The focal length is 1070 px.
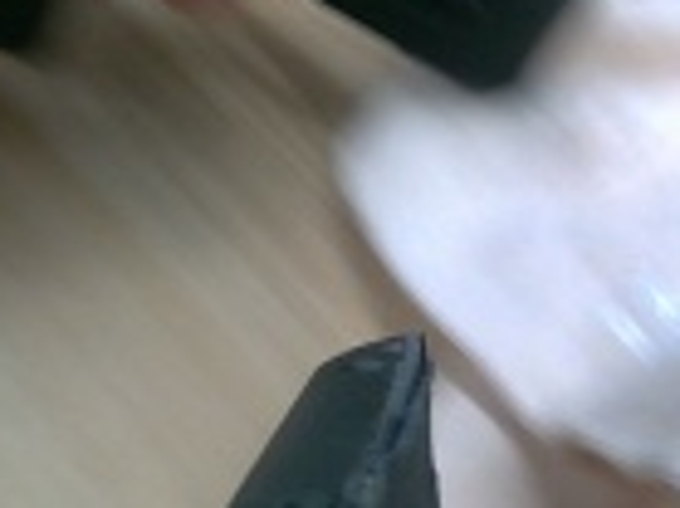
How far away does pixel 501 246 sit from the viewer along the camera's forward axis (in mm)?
153

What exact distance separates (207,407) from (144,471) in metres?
0.012

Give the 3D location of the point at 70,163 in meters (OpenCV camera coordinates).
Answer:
(-0.043, -0.015, 0.196)

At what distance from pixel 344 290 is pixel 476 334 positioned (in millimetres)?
26

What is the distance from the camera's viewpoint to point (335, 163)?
180 millimetres

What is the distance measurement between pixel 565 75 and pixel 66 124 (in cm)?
8.8

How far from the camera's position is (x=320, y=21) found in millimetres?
206

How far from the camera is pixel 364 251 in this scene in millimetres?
166

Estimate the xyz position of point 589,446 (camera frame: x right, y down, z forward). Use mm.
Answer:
(30, 23, 124)

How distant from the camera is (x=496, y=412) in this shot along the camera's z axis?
137mm

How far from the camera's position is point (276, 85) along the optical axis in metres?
0.197

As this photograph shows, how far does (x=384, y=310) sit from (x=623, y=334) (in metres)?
0.038

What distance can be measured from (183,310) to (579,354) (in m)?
0.062

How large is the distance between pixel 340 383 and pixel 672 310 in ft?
0.197

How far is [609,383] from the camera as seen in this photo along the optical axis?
0.129 metres

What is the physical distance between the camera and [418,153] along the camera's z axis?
0.170 m

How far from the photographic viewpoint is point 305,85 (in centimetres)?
19.5

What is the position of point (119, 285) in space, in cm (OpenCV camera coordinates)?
(-3.2, 0.5, 17.3)
